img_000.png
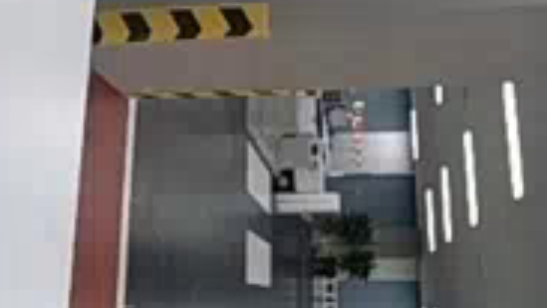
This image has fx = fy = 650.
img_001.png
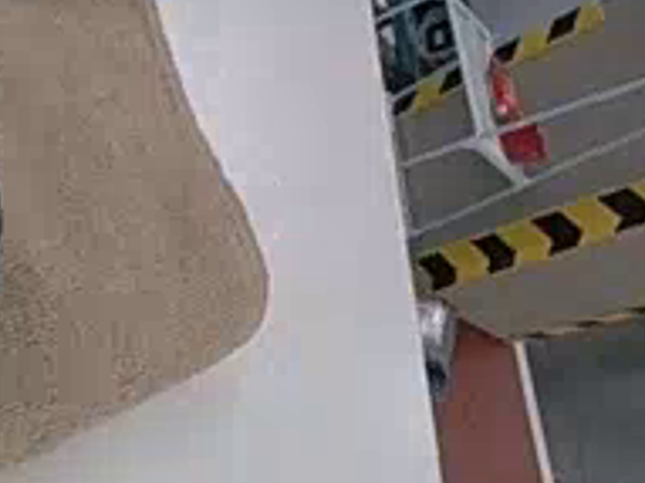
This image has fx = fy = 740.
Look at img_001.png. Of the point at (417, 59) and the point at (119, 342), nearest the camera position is the point at (119, 342).
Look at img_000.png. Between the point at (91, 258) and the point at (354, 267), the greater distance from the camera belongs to the point at (354, 267).
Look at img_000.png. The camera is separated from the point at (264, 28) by 2.32 metres.
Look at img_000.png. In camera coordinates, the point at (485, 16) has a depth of 2.25 metres.
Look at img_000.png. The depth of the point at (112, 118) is 3.01 metres.
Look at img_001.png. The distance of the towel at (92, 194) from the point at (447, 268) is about 2.07 metres.
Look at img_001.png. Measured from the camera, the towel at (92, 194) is 0.28 metres away.
